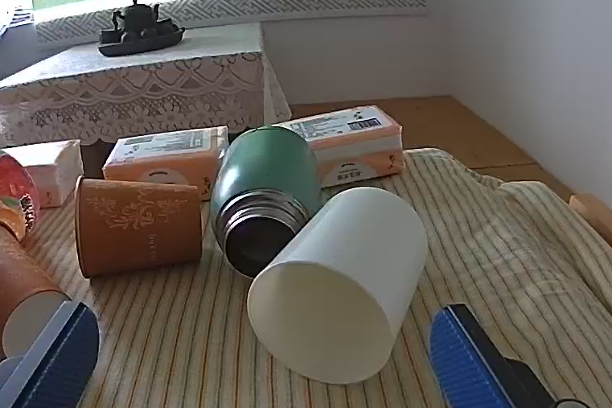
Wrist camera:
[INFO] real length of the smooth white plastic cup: 4.4 inches
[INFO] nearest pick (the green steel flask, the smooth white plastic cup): the smooth white plastic cup
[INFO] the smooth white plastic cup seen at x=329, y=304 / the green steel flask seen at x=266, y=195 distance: 3.9 inches
